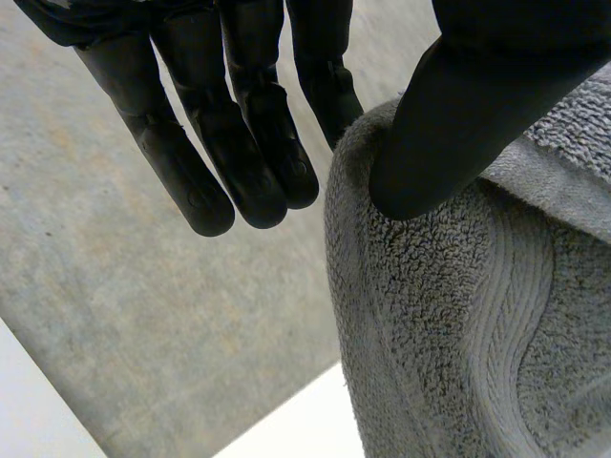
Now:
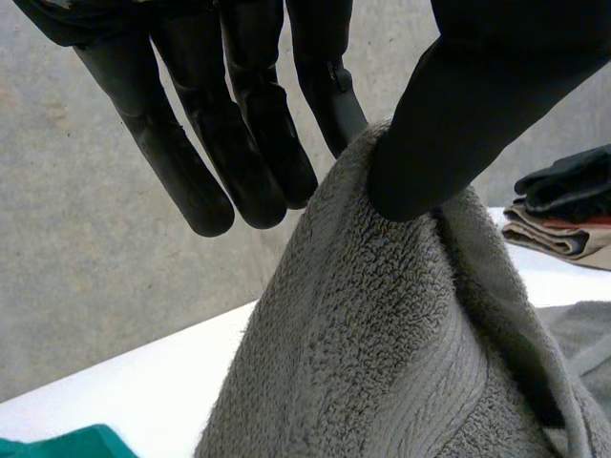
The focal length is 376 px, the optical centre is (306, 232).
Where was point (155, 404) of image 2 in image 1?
[334, 445]
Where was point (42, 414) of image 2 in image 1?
out of view
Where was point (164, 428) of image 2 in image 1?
out of view
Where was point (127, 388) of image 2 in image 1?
[301, 435]
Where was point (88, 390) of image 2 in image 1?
[266, 443]
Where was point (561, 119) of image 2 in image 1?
out of view
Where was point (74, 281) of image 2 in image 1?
[226, 344]
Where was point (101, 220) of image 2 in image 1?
[234, 284]
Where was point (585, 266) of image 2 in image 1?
out of view
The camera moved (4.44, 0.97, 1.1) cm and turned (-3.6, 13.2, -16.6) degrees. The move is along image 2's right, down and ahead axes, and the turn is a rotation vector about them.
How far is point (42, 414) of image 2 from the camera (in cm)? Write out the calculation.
In image 1: out of view, so can't triangulate
Estimated depth ≈ 53.9 cm
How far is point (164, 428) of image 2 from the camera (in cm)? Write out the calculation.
In image 1: out of view, so can't triangulate
Estimated depth ≈ 45.1 cm
